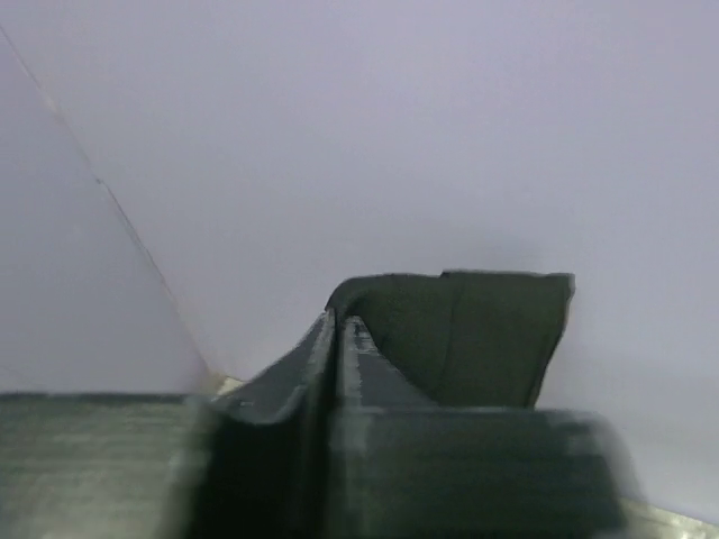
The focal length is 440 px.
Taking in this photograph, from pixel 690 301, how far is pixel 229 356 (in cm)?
36.3

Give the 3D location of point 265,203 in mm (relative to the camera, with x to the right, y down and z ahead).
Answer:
(-51, -38, 242)

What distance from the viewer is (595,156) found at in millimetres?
159

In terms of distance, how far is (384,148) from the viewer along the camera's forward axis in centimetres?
18.9

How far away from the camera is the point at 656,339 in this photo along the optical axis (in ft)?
0.713

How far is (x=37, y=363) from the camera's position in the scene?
0.274 metres

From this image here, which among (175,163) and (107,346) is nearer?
(175,163)

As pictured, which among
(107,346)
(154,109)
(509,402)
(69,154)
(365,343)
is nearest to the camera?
(365,343)

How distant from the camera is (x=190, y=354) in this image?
16.93 inches

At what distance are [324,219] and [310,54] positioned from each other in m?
0.087

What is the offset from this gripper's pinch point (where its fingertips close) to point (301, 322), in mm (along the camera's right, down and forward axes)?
(-36, 20, 180)

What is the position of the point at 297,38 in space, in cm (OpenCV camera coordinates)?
(-2.3, -8.8, 16.5)

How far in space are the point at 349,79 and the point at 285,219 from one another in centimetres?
9.6

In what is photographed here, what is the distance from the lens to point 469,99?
160 mm

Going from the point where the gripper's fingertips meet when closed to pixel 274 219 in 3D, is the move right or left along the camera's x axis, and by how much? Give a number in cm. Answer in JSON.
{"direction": "left", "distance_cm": 4.1}

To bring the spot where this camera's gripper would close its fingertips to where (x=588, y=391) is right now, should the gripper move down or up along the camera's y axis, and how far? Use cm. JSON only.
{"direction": "down", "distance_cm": 5.6}

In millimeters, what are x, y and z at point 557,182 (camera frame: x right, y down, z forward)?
(79, -35, 172)

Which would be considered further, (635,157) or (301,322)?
(301,322)

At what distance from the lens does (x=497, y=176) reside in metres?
0.180

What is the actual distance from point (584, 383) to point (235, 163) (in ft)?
0.783

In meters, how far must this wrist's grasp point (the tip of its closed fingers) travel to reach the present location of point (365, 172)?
0.083

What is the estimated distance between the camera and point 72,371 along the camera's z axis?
30.0cm

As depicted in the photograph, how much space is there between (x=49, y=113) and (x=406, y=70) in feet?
0.696

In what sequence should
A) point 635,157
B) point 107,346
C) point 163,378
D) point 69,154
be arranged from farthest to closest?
point 163,378 > point 107,346 > point 69,154 > point 635,157

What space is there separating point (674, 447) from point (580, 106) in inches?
9.97

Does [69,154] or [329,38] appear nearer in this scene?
[329,38]

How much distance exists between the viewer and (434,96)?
0.164 metres
